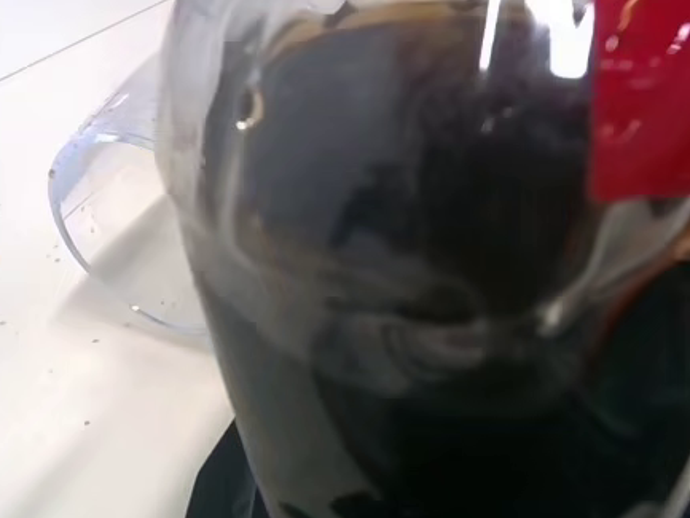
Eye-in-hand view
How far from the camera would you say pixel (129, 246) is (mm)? I'd say 191 mm.
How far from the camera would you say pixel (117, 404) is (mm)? I'd say 148 mm.
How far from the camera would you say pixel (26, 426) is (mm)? I'd say 143 mm.
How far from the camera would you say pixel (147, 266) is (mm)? I'd say 183 mm.
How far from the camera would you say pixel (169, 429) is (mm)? I'd say 143 mm.
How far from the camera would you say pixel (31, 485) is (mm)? I'd say 132 mm.
